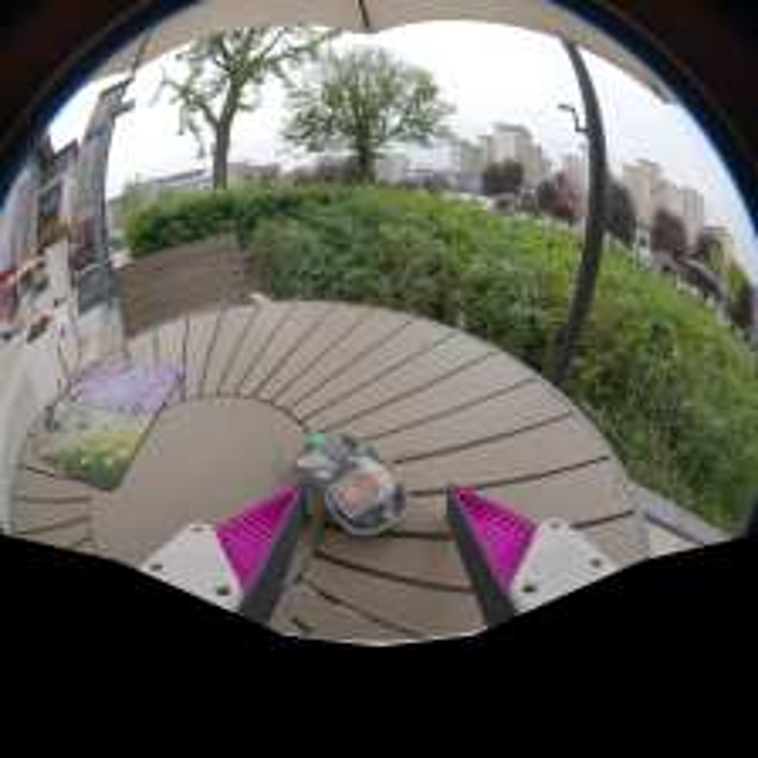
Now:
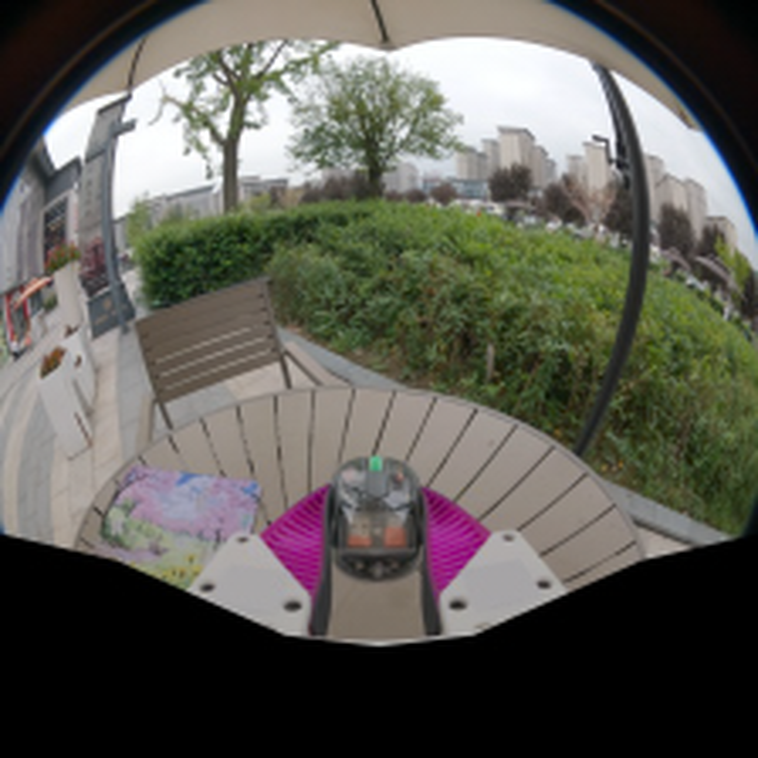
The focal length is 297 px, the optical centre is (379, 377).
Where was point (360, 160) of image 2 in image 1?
[350, 146]
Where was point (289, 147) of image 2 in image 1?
[281, 130]
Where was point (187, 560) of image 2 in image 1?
[103, 428]
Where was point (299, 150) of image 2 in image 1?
[290, 133]
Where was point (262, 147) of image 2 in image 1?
[254, 130]
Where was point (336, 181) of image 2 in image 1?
[327, 167]
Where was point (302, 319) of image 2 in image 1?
[281, 291]
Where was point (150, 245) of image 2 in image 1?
[138, 218]
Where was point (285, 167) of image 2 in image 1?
[276, 150]
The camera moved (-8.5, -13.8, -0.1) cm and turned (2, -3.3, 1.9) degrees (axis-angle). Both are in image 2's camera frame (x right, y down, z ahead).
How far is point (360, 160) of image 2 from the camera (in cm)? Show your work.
Match in image 1: (350, 146)
Lens distortion: too large to triangulate
Depth: about 490.9 cm
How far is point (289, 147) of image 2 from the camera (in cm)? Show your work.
Match in image 1: (281, 130)
Lens distortion: too large to triangulate
Depth: about 427.7 cm
